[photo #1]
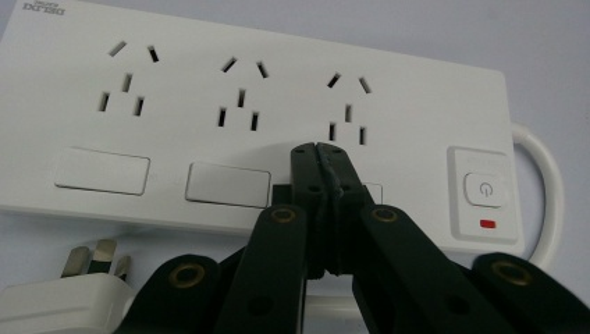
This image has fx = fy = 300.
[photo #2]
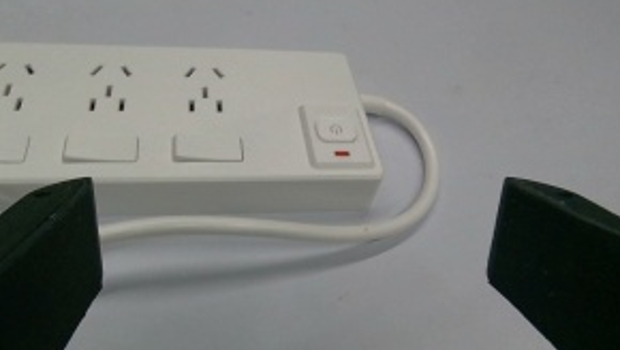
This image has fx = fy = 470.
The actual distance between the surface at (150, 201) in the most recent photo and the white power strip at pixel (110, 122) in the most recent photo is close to 1.6 inches.
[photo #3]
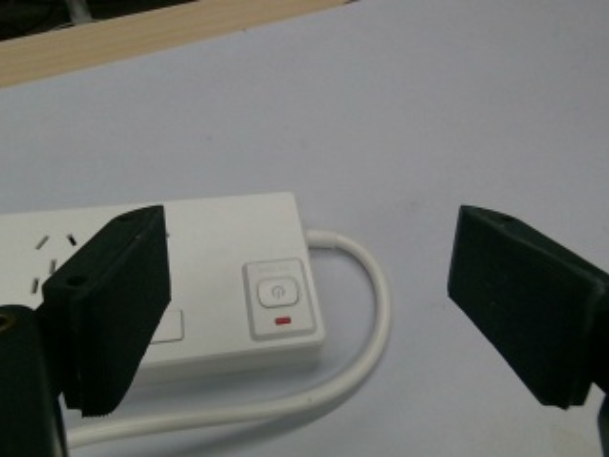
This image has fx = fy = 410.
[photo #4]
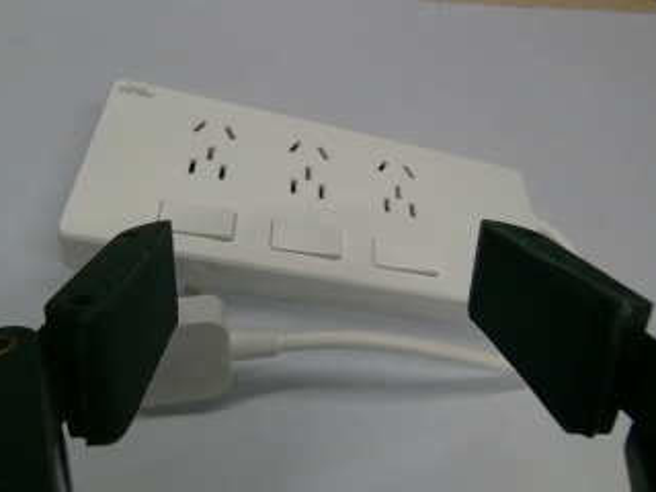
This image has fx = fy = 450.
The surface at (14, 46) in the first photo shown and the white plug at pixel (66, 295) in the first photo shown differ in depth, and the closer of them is the white plug at pixel (66, 295) in the first photo shown.
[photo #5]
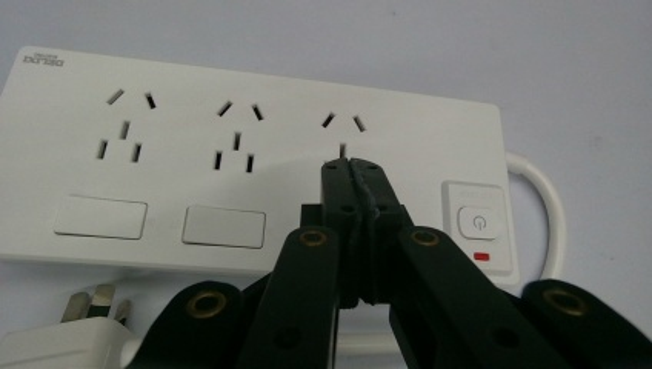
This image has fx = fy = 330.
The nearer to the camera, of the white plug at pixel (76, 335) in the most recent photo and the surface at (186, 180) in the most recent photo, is the white plug at pixel (76, 335) in the most recent photo.
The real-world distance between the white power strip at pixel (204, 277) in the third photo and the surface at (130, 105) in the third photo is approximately 6.5 inches.
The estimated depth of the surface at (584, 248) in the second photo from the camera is 3.2 inches.
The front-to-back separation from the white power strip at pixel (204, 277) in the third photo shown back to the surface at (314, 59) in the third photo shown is 5.8 inches.
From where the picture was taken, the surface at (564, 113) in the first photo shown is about 6.7 inches away.
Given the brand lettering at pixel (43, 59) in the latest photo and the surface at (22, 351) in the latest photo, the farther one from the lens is the brand lettering at pixel (43, 59) in the latest photo.
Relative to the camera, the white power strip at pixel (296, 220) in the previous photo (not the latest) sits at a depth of 7.3 inches.
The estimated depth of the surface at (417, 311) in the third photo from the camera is 8.6 inches.
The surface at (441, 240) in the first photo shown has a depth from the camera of 4.6 inches.
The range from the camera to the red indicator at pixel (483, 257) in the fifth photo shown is 5.3 inches.
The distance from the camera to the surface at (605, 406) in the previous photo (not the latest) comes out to 3.0 inches.
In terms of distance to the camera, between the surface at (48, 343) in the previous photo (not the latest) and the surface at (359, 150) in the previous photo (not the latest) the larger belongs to the surface at (359, 150) in the previous photo (not the latest).
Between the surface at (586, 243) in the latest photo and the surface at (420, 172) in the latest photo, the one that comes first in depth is the surface at (420, 172) in the latest photo.
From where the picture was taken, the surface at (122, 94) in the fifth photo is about 5.4 inches away.
